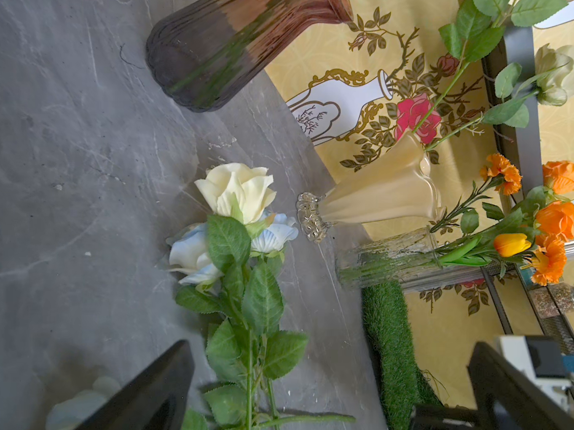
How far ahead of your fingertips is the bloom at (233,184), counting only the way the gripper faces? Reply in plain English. Approx. 18.6 centimetres.
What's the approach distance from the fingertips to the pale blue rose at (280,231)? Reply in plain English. Around 21.9 centimetres forward.
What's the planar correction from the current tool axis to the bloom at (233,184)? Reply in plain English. Move 9.0 centimetres left and 2.5 centimetres down.
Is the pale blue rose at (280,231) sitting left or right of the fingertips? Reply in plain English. My answer: left.
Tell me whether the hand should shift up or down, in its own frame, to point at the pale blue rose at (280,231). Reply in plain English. You'd move down.
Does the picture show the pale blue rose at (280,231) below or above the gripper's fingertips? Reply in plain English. The pale blue rose at (280,231) appears above the gripper's fingertips in the picture.
